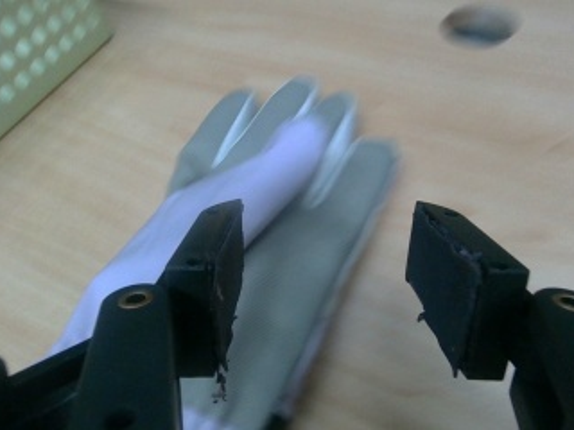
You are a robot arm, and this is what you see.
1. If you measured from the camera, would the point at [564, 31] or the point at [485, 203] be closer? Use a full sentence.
In the comparison between the point at [564, 31] and the point at [485, 203], the closer to the camera is the point at [485, 203].
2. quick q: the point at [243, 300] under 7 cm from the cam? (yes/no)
no
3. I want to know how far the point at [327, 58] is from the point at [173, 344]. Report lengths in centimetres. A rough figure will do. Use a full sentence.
The Euclidean distance from the point at [327, 58] to the point at [173, 344] measures 26 cm.
